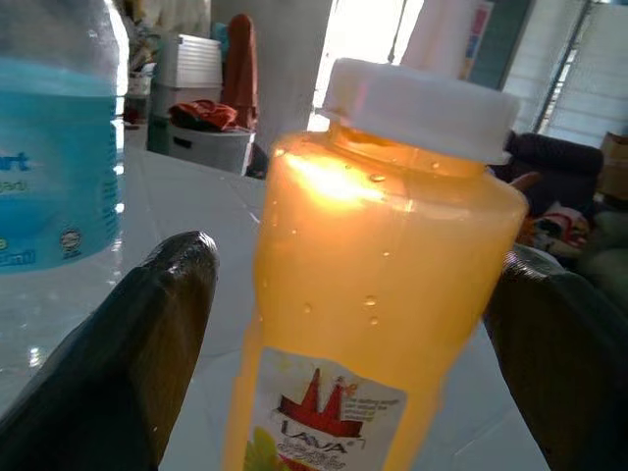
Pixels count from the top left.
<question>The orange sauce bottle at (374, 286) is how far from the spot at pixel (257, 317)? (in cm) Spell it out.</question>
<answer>Three centimetres.</answer>
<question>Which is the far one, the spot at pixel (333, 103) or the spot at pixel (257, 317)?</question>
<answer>The spot at pixel (257, 317).</answer>
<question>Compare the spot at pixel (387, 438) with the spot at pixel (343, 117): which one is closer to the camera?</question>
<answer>The spot at pixel (343, 117).</answer>
